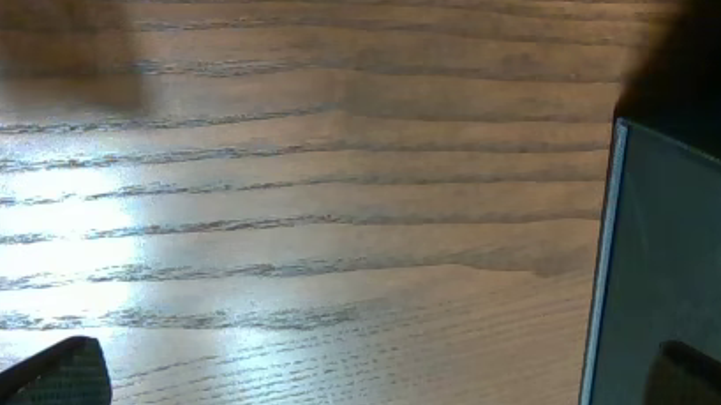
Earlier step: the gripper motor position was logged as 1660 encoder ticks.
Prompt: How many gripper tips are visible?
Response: Two gripper tips are visible.

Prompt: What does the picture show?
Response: It shows a brown wood-grain surface with glare on the left, a dark flat-sided object with a lighter edge on the right, and dark gripper tips in the bottom corners.

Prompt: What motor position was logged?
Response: The logged motor position was 1660 encoder ticks.

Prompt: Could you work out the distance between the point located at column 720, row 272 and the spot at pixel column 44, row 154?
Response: 0.176 meters

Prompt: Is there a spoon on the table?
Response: No, there is no spoon in view.

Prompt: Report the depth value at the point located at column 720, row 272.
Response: 0.156 meters

